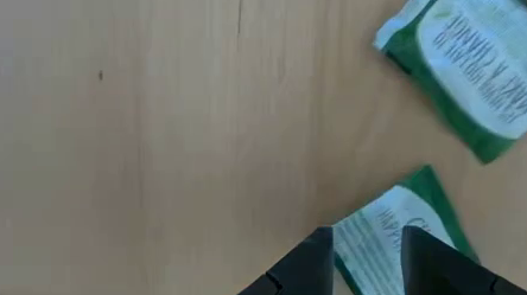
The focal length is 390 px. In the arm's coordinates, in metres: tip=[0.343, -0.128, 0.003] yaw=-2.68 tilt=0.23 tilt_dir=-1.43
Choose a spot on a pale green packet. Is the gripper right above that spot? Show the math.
Pale green packet: at (468, 38)
Going straight down, the gripper lands at: (352, 239)
Error right in the picture ~ 0.031 m
Error up in the picture ~ 0.058 m
Picture right, in the arm's axes = (cos(yaw), sin(yaw)) = (cos(-2.68), sin(-2.68)) = (-0.895, -0.445)
Picture up, in the arm's axes = (-sin(yaw), cos(yaw)) = (0.445, -0.895)
Move = error right * picture right + error up * picture up = 0.031 * (-0.895, -0.445) + 0.058 * (0.445, -0.895) = (-0.002, -0.066) m
Target = tip + move = (0.343, -0.128) + (-0.002, -0.066) = (0.341, -0.194) m
Length of the move = sqrt((-0.002)**2 + (-0.066)**2) = 0.066 m
Lined up (within 0.02 m)? 0.066 >= 0.02, so no
